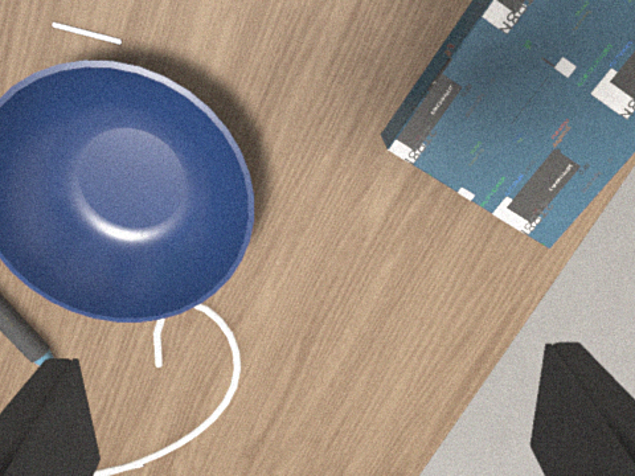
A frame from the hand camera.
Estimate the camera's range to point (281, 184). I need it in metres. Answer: 0.351m
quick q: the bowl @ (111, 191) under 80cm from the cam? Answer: Yes
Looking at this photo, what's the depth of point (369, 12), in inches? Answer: 12.3in
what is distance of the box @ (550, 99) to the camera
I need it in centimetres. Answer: 30.5cm
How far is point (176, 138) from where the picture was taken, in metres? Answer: 0.332m
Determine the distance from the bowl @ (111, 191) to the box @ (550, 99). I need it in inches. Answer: 9.6in
